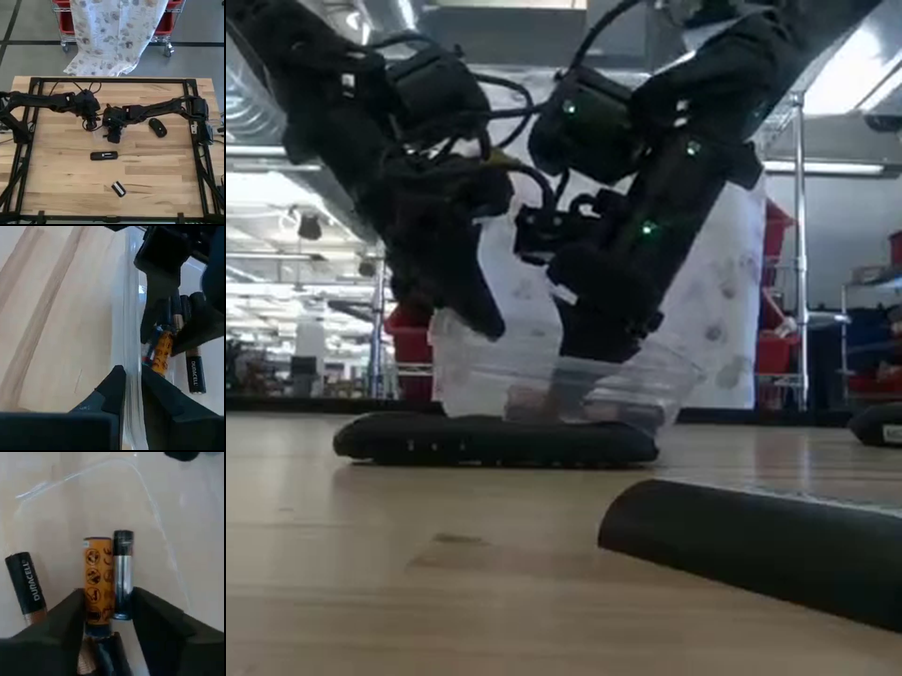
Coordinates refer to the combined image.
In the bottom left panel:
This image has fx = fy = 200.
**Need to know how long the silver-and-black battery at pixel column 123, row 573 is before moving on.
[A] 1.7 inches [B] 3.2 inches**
A

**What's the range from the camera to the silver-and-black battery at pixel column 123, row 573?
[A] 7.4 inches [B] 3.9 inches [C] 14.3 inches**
B

